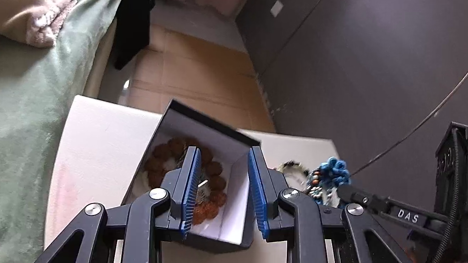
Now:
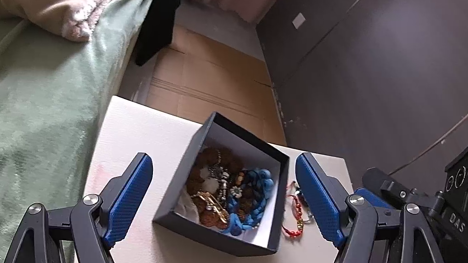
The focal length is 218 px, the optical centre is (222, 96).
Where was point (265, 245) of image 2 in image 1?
[238, 240]
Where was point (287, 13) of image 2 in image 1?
[264, 3]
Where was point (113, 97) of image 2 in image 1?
[76, 96]
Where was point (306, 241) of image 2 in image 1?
hidden
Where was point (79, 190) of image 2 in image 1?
[47, 191]
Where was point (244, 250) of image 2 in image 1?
[215, 246]
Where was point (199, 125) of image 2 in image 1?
[160, 116]
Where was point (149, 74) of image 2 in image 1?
[130, 77]
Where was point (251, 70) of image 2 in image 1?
[233, 63]
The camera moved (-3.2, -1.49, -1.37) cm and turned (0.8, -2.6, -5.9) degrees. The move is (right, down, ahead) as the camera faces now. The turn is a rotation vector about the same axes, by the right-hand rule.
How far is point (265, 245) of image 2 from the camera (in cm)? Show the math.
In image 1: (238, 240)
Lens distortion: too large to triangulate
Estimated depth ~ 17.5 cm
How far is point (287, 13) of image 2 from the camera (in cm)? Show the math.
In image 1: (264, 3)
Lens distortion: too large to triangulate
Estimated depth ~ 138.5 cm
